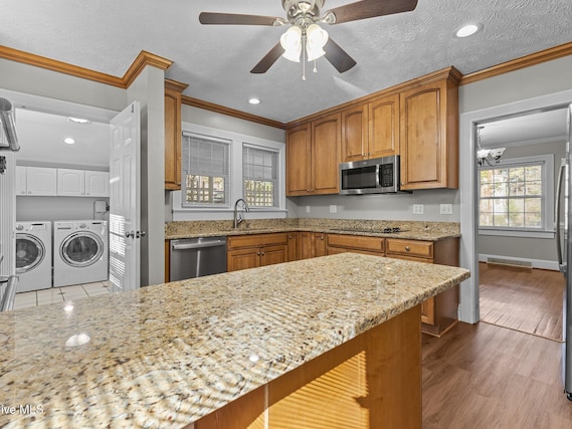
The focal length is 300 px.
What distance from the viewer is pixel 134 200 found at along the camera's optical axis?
8.02 feet

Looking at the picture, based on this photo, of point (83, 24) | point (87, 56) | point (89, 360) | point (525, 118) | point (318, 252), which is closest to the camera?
point (89, 360)

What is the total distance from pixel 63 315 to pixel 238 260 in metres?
2.86

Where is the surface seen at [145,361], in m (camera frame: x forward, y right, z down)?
(0.42, -0.20, 0.21)

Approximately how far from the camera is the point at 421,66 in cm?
290

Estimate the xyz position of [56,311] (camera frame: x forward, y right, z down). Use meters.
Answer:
(0.63, -0.50, 0.21)

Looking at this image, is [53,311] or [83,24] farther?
[83,24]

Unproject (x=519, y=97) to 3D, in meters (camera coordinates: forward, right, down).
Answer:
(2.86, 2.14, -1.07)

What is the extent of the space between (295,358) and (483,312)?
372 centimetres

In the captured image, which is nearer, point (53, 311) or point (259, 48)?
point (53, 311)

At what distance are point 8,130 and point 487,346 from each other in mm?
3381

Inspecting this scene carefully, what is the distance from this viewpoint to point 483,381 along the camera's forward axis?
82.2 inches

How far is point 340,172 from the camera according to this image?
12.9 feet

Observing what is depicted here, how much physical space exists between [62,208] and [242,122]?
13.3 feet

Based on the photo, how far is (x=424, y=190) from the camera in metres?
3.50

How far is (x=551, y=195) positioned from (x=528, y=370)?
466cm

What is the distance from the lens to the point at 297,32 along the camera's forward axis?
1.72 metres

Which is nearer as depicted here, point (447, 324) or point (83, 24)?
point (83, 24)

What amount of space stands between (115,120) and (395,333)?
3044 mm

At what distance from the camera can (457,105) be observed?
3200 millimetres

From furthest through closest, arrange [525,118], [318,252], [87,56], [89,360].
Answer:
[525,118]
[318,252]
[87,56]
[89,360]

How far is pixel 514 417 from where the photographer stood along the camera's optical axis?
5.72ft

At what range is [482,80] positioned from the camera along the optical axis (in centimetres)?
307
